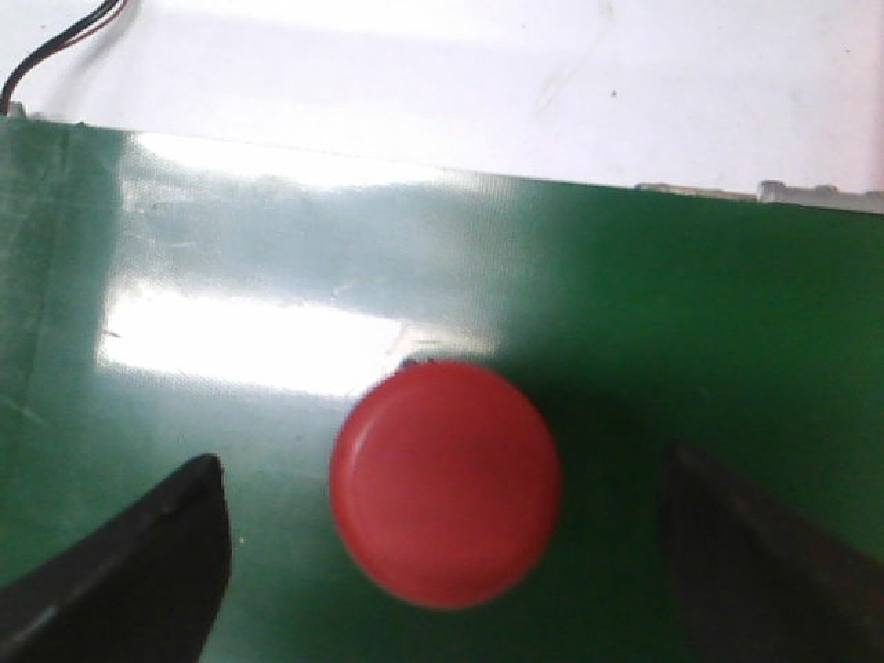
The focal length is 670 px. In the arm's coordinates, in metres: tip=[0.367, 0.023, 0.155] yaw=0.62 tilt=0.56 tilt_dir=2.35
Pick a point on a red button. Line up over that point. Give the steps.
Red button: at (446, 477)
Going straight down, the gripper lands at: (449, 501)
Error right in the picture ≈ 0.000 m
Error up in the picture ≈ 0.004 m
Picture right, in the arm's axes = (cos(yaw), sin(yaw)) = (cos(0.62), sin(0.62)) = (0.814, 0.581)
Picture up, in the arm's axes = (-sin(yaw), cos(yaw)) = (-0.581, 0.814)
Move = error right × picture right + error up × picture up = 0.000 × (0.814, 0.581) + 0.004 × (-0.581, 0.814) = (-0.002, 0.003) m
Target = tip + move = (0.367, 0.023) + (-0.002, 0.003) = (0.365, 0.026) m
Distance to move = √((-0.002)² + 0.003²) = 0.004 m
Lined up to begin with (within 0.02 m)? 0.004 < 0.02, so yes
